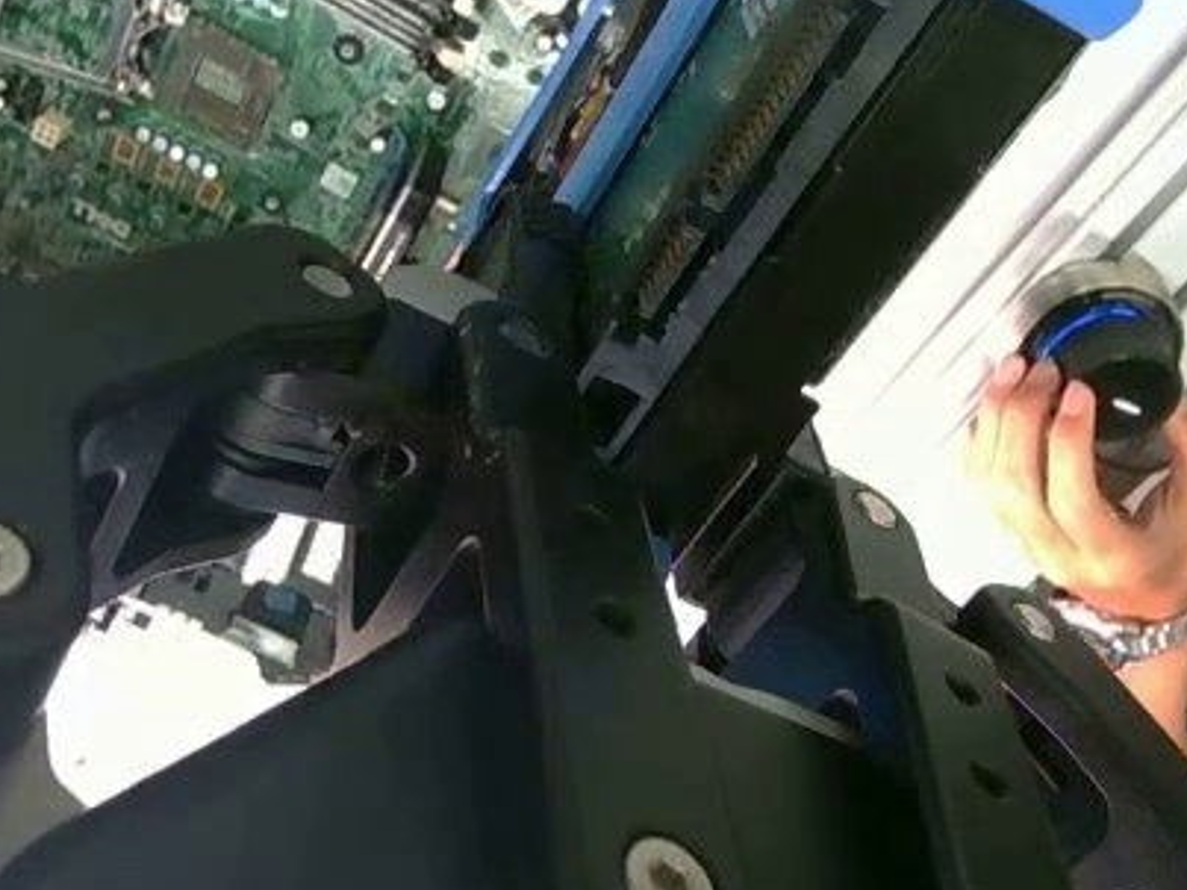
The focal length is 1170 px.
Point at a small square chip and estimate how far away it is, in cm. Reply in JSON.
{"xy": [222, 86], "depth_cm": 45.9}
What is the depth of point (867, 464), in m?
0.560
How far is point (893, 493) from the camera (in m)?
0.568
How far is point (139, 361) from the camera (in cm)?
8.7
